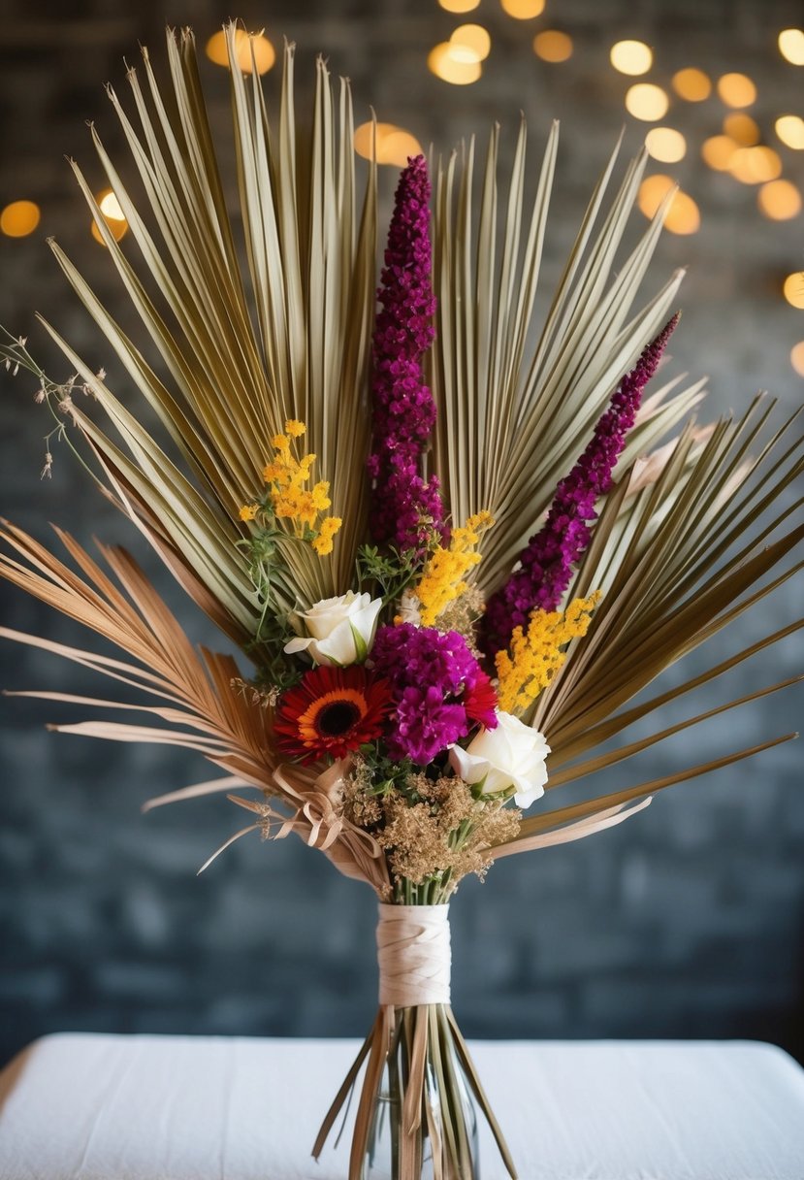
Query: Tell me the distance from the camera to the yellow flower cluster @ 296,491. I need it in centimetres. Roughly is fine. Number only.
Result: 103
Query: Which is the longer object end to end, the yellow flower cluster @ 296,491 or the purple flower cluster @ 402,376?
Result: purple flower cluster
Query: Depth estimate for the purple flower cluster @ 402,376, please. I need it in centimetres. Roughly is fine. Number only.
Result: 106
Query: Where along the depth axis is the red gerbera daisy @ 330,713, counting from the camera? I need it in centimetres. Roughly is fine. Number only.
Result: 101
